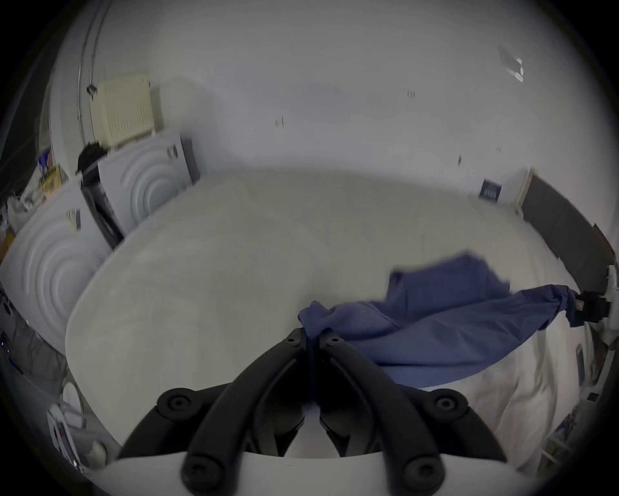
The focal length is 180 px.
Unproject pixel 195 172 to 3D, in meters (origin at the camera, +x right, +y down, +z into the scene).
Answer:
(-0.805, -0.532, 1.064)

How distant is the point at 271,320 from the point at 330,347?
0.22m

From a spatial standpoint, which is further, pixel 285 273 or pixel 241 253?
pixel 241 253

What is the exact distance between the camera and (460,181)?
2.511 ft

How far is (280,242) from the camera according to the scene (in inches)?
16.61

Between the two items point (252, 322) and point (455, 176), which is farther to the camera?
point (455, 176)

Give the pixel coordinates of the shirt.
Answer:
(435, 338)

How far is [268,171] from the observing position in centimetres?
83.8

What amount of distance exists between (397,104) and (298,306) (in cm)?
94.6

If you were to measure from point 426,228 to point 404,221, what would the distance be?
0.07 m

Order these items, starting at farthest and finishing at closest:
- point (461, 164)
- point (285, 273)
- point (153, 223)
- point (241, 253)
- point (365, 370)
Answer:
point (461, 164)
point (153, 223)
point (241, 253)
point (285, 273)
point (365, 370)

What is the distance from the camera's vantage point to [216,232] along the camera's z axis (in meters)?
0.46

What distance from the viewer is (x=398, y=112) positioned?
652mm

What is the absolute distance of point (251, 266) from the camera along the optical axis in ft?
1.21

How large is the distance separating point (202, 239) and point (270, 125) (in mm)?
732

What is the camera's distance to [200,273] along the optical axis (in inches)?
13.94

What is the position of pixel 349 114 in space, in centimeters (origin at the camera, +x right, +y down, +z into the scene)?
(19.1, -64.0, 71.5)

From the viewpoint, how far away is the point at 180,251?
407 millimetres
